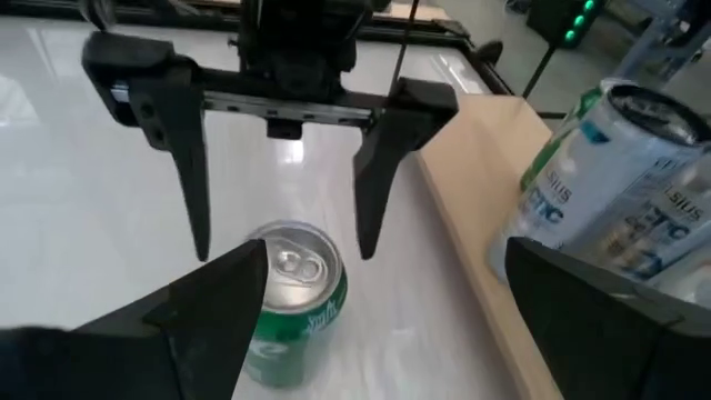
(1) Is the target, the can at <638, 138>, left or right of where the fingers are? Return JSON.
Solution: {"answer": "right"}
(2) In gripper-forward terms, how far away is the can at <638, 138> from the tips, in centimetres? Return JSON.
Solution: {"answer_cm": 9}
